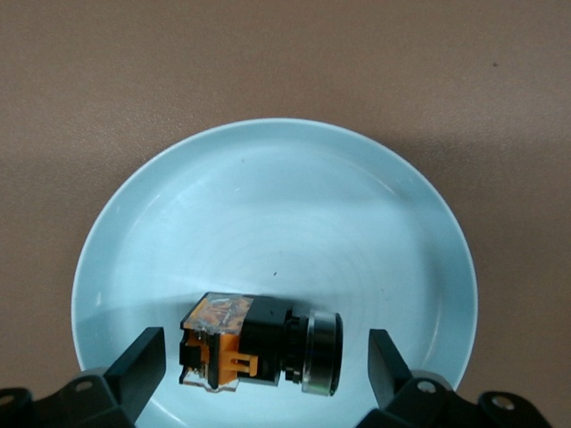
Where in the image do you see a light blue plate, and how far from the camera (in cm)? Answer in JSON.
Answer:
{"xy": [267, 205], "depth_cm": 16.4}

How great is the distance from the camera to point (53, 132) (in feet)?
0.519

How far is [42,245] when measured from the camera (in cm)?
16.7

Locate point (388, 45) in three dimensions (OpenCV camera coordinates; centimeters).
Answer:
(4.6, -8.0, 15.9)

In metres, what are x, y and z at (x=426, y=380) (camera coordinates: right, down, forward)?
(0.044, 0.051, 0.108)

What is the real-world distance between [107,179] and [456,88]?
0.564 ft

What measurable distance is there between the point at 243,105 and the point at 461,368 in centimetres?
16.3

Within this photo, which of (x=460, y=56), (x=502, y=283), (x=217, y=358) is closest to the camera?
(x=217, y=358)

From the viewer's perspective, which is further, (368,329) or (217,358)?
(368,329)

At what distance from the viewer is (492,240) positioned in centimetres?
17.9

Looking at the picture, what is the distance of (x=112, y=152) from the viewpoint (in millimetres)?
161

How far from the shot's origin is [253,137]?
0.150 m

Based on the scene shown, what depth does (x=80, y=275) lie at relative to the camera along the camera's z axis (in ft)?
0.493

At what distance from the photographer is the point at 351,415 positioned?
18.6 cm

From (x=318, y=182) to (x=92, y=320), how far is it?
0.123 m

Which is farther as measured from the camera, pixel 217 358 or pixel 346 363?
pixel 346 363

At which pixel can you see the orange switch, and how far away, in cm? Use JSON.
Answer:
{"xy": [258, 344], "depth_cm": 14.0}

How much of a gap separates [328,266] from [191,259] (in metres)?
0.067

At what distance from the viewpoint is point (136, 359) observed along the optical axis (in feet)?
0.408
